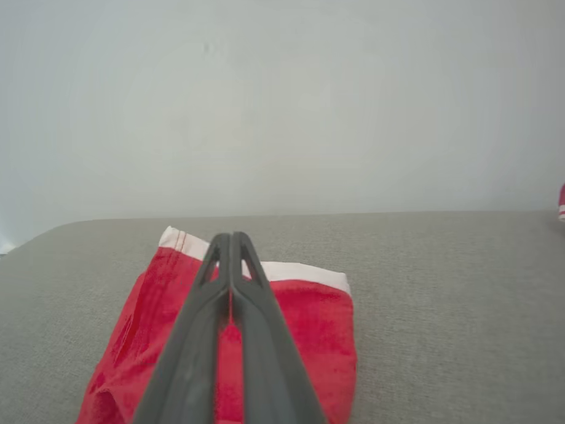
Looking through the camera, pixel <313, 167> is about 56.7 centimeters away.
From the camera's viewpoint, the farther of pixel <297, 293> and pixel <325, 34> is pixel <325, 34>.
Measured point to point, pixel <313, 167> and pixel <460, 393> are 43.1 centimeters apart.
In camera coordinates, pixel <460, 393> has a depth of 18.3 centimeters.
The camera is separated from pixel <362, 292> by 27.2 centimeters.
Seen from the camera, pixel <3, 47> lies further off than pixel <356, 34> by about 11.6 centimeters.
